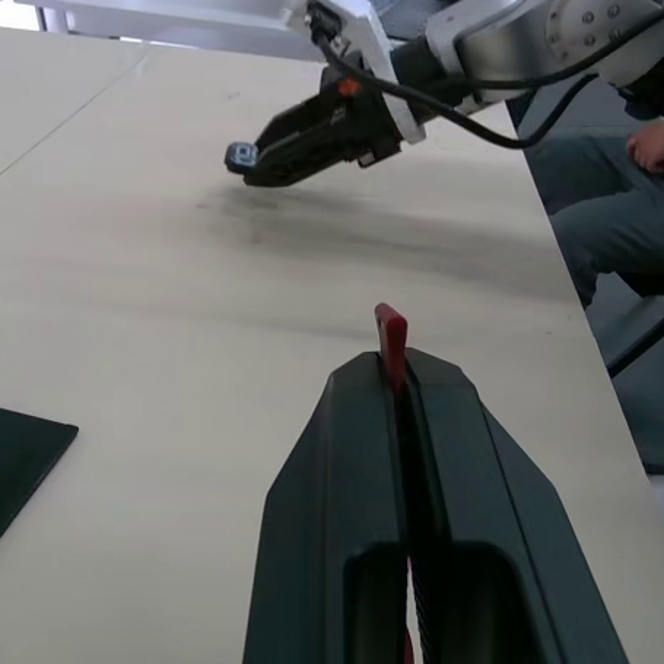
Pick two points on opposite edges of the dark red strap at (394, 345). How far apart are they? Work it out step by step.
Real size ≈ 1.3 cm
Edge pixels: (389, 305), (401, 389)
Size in the image = √((401 − 389)² + (389 − 305)²) = 85 px
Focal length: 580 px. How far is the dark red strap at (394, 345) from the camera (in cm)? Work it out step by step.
Depth = focal length × real size / size in the image = 580 × 1.3 / 85 = 8.9 cm
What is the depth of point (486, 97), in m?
0.329
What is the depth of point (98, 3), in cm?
95.0
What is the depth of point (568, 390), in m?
0.295
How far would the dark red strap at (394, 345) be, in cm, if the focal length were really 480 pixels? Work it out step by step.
Depth = focal length × real size / size in the image = 480 × 1.3 / 85 = 7.3 cm
